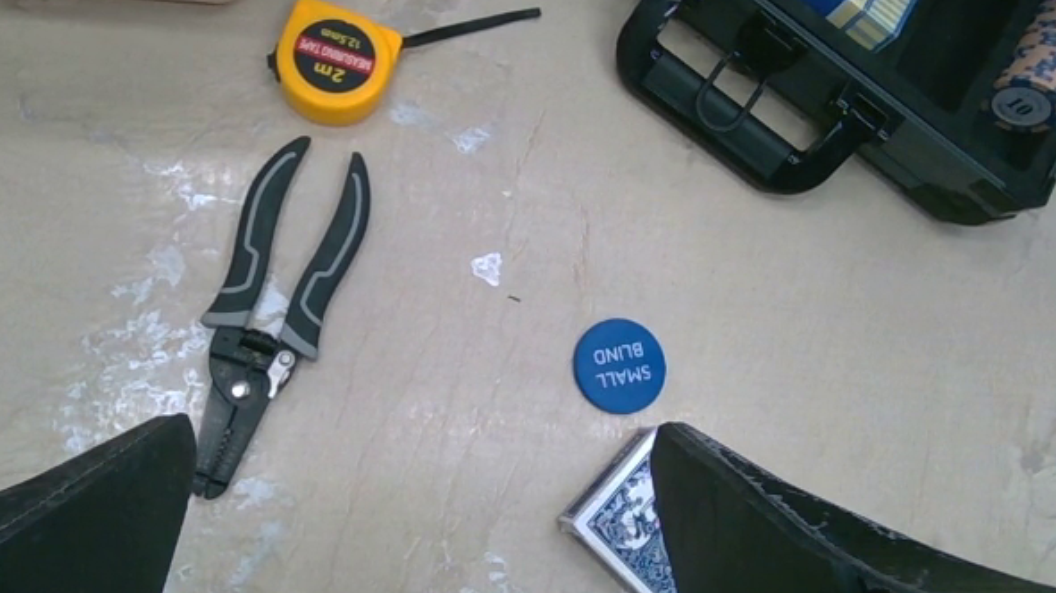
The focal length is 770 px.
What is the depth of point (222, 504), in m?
0.35
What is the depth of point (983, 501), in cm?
42.2
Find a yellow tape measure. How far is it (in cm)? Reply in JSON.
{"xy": [336, 52], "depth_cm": 38.2}
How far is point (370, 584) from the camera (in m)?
0.35
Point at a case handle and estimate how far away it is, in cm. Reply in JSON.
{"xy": [783, 168], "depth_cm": 41.7}
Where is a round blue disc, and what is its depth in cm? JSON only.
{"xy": [620, 359], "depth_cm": 39.5}
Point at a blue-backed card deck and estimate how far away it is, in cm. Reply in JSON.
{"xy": [610, 520], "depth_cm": 36.2}
